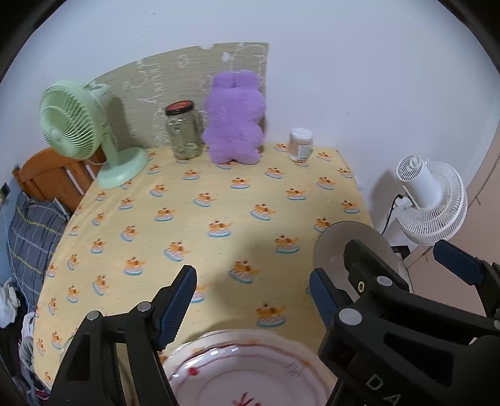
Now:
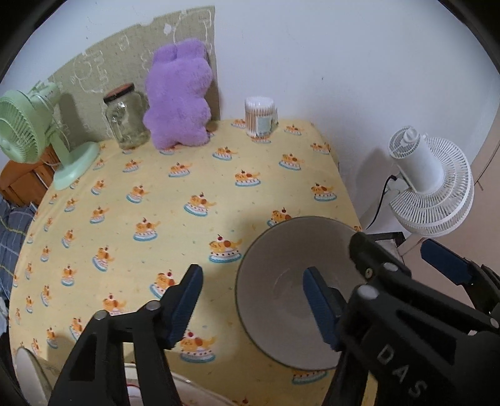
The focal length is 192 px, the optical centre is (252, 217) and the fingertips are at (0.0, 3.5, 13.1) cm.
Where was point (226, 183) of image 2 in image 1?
[281, 197]
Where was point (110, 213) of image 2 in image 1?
[179, 213]
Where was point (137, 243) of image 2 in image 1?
[212, 239]
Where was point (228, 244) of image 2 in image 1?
[289, 241]
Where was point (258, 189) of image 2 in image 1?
[305, 203]
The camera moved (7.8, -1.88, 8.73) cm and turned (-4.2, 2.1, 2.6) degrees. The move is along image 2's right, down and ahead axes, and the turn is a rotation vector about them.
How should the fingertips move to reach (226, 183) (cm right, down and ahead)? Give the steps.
Same point in image 1: (281, 197)
Lens distortion: small
Without the rotation = (281, 197) rotated by (4.2, -2.1, -2.6) degrees = (273, 182)
Disparity in x = 273 - 226 = 47 px
Pixels from centre = 273 - 252 = 21 px
Depth = (focal length * move right - pixels from centre * move ahead) / disparity = (192 * 7.8 - 21 * 8.73) / 47 = (1497.6 - 183.33) / 47 = 1314.27 / 47 = 28.0 cm
Right of the camera = (x - centre x) * depth / focal length = (226 - 252) * 28.0 / 192 = -3.8 cm
Down from the camera = (y - centre y) * depth / focal length = (183 - 217) * 28.0 / 192 = -5.0 cm
From the fingertips = (right, down, depth) - fingertips = (-3.8, -5.0, 28.0) - (0.0, 3.5, 13.1) = (-3.8, -8.5, 14.9) cm
Between the fingers? no
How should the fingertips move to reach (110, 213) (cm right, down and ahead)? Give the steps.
Same point in image 1: (179, 213)
Lens distortion: too large to triangulate
Estimated depth ≈ 24.9 cm
Right of the camera ≈ -22.8 cm
Down from the camera ≈ -0.8 cm
From the fingertips = (right, down, depth) - fingertips = (-22.8, -0.8, 24.9) - (0.0, 3.5, 13.1) = (-22.8, -4.3, 11.8) cm
Between the fingers? no
